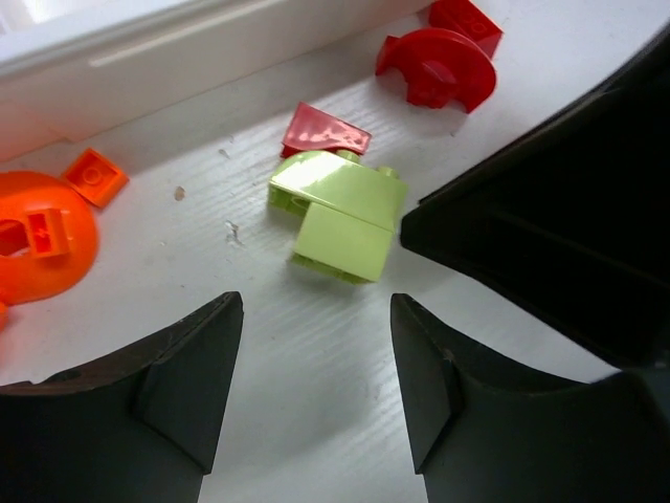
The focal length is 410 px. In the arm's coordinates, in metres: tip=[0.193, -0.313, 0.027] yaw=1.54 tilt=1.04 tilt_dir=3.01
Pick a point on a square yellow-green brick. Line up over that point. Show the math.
Square yellow-green brick: at (348, 246)
Going straight down, the gripper lands at: (314, 304)
Offset right in the picture ~ 0.007 m
Offset up in the picture ~ 0.018 m
Picture right, in the arm's axes = (cos(yaw), sin(yaw)) = (cos(1.54), sin(1.54)) = (0.031, 1.000)
Picture up, in the arm's axes = (-sin(yaw), cos(yaw)) = (-1.000, 0.031)
Move = offset right * picture right + offset up * picture up = 0.007 * (0.031, 1.000) + 0.018 * (-1.000, 0.031) = (-0.018, 0.008) m
Goal = tip + move = (0.193, -0.313) + (-0.018, 0.008) = (0.175, -0.305) m
Length of the move = sqrt((-0.018)**2 + 0.008**2) = 0.01970 m
Lined up to begin with (within 0.02 m)? 0.01970 < 0.02, so yes
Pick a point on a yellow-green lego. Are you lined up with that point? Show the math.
Yellow-green lego: at (350, 203)
Going straight down, the gripper lands at: (314, 304)
Offset right in the picture ~ 0.009 m
Offset up in the picture ~ 0.034 m
Picture right, in the arm's axes = (cos(yaw), sin(yaw)) = (cos(1.54), sin(1.54)) = (0.031, 1.000)
Picture up, in the arm's axes = (-sin(yaw), cos(yaw)) = (-1.000, 0.031)
Move = offset right * picture right + offset up * picture up = 0.009 * (0.031, 1.000) + 0.034 * (-1.000, 0.031) = (-0.034, 0.010) m
Goal = tip + move = (0.193, -0.313) + (-0.034, 0.010) = (0.159, -0.303) m
Length of the move = sqrt((-0.034)**2 + 0.010**2) = 0.035 m
Lined up (within 0.02 m)? 0.035 >= 0.02, so no
